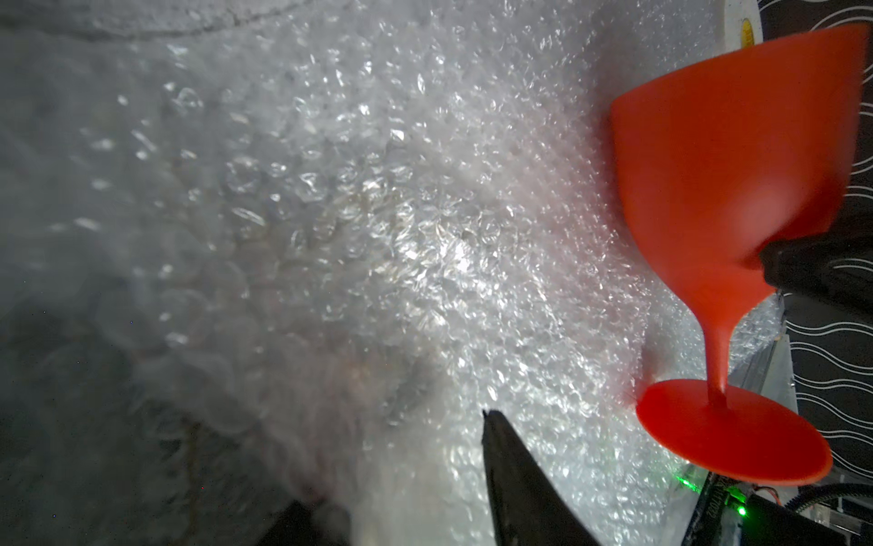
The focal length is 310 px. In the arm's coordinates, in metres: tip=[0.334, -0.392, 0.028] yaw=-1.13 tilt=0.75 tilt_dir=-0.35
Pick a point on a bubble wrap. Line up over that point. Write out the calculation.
Bubble wrap: at (334, 175)
Where the gripper would land: (411, 418)
Gap right in the picture ≈ -0.028 m
Gap up in the picture ≈ 0.075 m
Picture right, in the arm's axes = (cos(yaw), sin(yaw)) = (cos(-1.13), sin(-1.13)) = (0.427, -0.904)
Picture up, in the arm's axes = (-sin(yaw), cos(yaw)) = (0.904, 0.427)
Move = gap right * picture right + gap up * picture up = -0.028 * (0.427, -0.904) + 0.075 * (0.904, 0.427) = (0.056, 0.057) m
New position = tip + move = (0.334, -0.392) + (0.056, 0.057) = (0.390, -0.335) m
Distance to move = sqrt(0.056^2 + 0.057^2) = 0.080 m
Lined up to begin with (within 0.02 m)? 0.080 >= 0.02, so no
